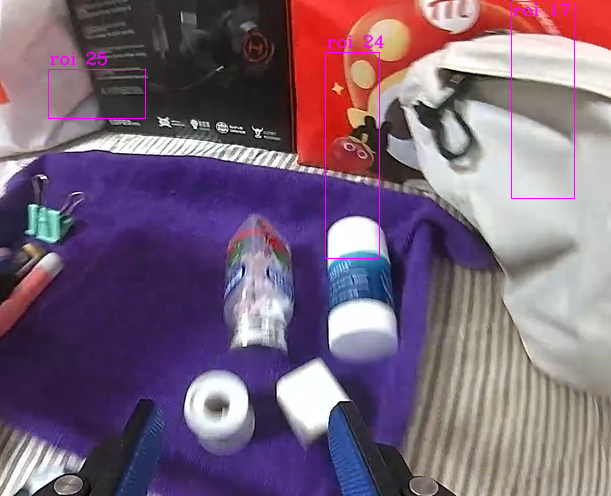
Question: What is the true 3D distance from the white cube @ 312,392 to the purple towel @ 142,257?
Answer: 15.6 centimetres

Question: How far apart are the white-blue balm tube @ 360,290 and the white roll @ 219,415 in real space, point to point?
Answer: 9.2 centimetres

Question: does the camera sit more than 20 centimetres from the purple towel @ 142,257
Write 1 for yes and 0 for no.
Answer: 1

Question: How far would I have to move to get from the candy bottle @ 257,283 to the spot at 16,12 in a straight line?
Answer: 33.2 centimetres

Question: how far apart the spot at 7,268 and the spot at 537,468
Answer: 33.5 centimetres

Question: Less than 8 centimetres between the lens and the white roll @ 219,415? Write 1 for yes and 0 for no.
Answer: 0

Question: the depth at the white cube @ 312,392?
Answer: 16.8 centimetres

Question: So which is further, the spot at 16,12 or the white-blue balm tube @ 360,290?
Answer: the spot at 16,12

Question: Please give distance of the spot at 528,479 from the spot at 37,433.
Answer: 27.7 centimetres

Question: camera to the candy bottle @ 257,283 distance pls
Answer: 19.9 centimetres

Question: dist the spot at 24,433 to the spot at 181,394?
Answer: 10.5 centimetres

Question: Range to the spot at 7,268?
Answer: 18.9 centimetres

